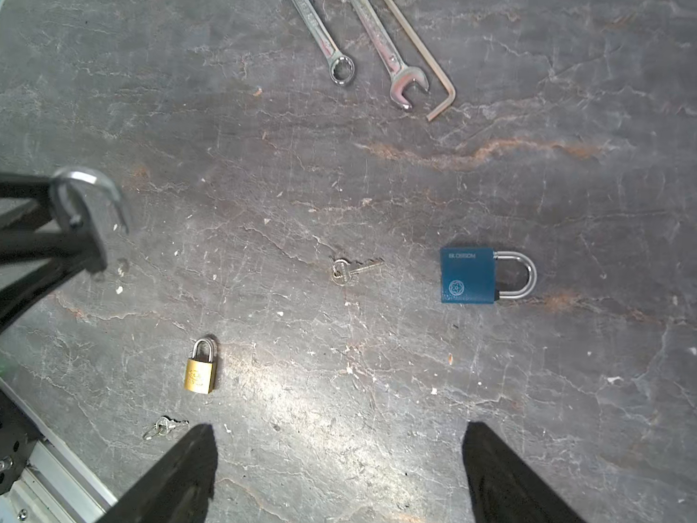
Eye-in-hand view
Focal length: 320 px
Query: After a 90-degree counterclockwise rotation of the image, is the key seen at x=345, y=270 positioned below or above the brass padlock seen at x=199, y=369?
Result: above
Query: Starting at the brass padlock seen at x=199, y=369 in the picture, which direction, right or left, leads horizontally to the key seen at x=345, y=270?
Result: right
